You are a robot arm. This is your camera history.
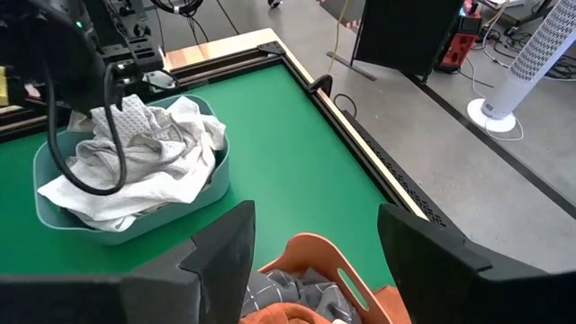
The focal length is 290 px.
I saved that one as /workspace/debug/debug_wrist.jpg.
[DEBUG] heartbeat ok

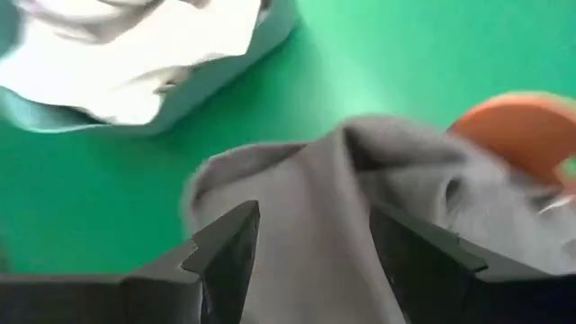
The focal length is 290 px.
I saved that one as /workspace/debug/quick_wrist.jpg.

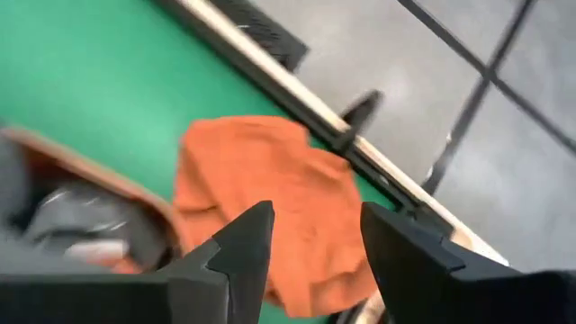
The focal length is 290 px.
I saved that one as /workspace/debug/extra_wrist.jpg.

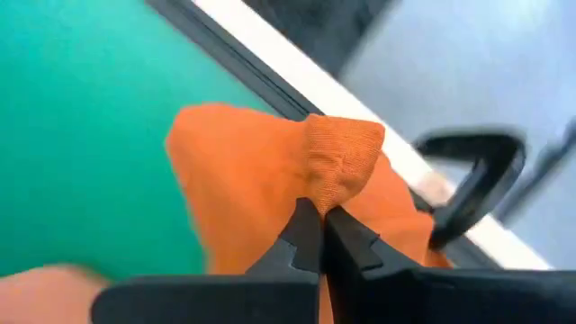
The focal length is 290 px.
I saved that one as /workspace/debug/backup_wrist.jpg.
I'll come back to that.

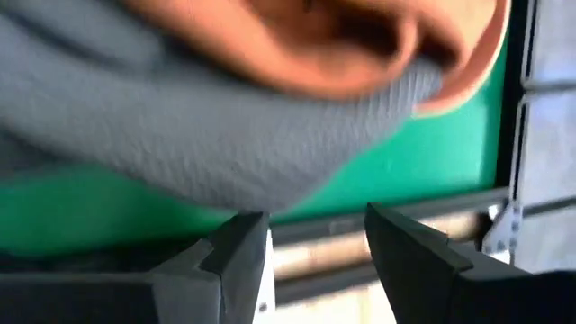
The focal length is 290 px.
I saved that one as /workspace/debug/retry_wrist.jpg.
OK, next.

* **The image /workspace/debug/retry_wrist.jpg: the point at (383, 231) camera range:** 9 centimetres.
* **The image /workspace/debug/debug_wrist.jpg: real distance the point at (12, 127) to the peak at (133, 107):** 35 centimetres.
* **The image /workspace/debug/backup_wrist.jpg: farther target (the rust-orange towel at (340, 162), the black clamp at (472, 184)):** The black clamp.
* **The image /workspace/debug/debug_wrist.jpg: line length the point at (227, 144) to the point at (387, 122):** 161 centimetres.
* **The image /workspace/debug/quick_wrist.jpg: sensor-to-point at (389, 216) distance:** 9 centimetres.
